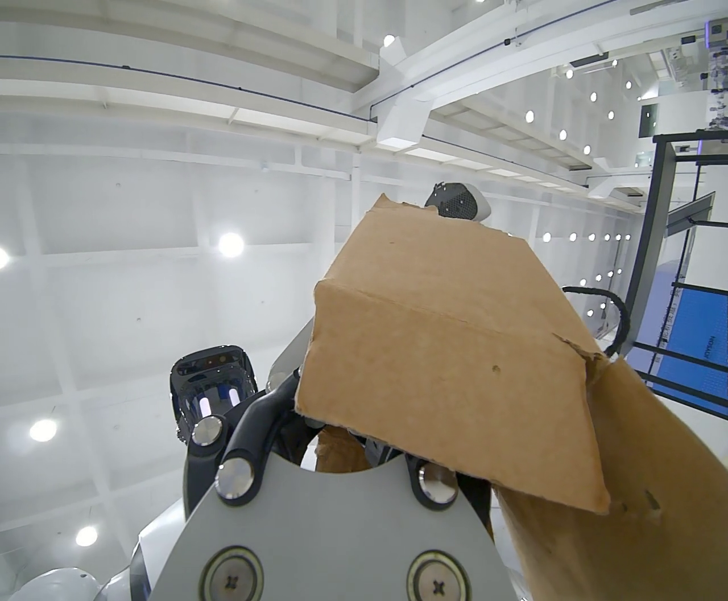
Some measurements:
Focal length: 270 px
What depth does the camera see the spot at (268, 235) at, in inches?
I'd say 147.5 inches.
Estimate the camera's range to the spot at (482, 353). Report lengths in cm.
7.2 centimeters from the camera.
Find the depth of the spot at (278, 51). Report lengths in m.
I'd say 3.012 meters.
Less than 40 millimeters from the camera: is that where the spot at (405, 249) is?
no
